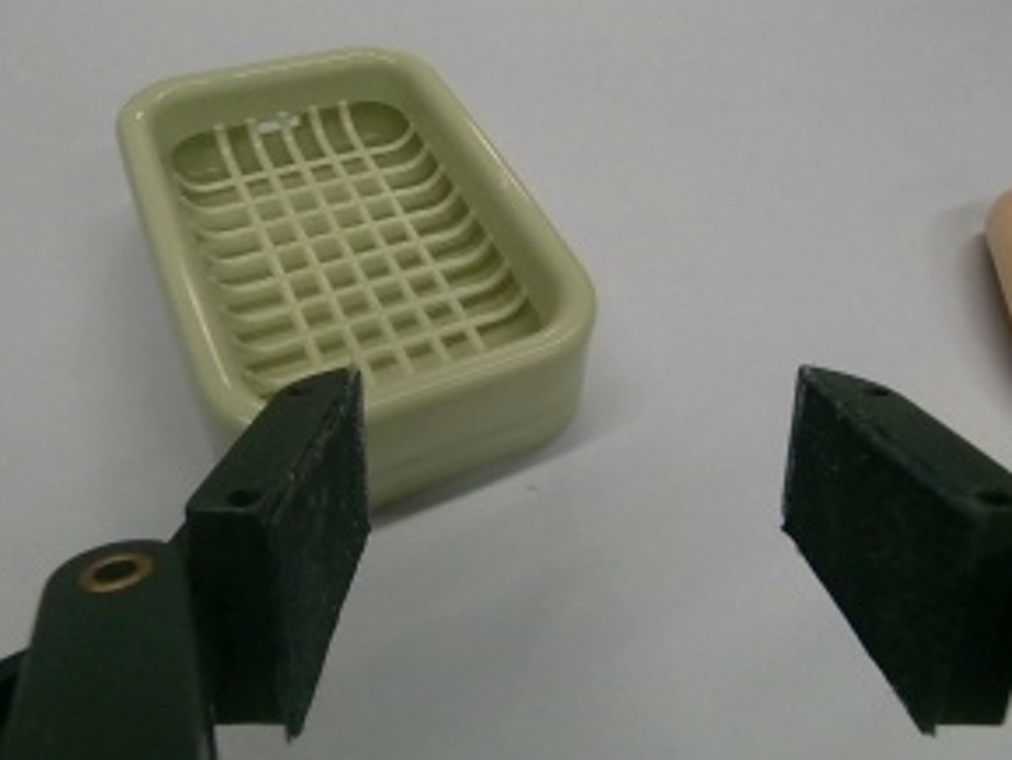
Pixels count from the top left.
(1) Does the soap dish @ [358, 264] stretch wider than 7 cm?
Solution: yes
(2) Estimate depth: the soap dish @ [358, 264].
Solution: around 18.5 cm
